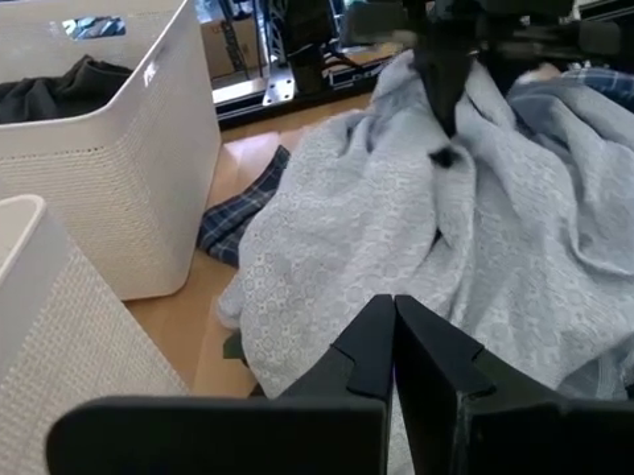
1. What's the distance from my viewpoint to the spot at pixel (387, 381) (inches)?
2.5 inches or so.
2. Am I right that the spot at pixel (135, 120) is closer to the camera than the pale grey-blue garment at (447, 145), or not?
No.
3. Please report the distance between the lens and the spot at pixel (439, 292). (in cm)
Depth: 21.2 centimeters.
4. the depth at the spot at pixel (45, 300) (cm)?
It's about 21.0 centimeters away.
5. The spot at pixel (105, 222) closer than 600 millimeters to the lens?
Yes.
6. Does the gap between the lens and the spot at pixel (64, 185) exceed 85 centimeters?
No.
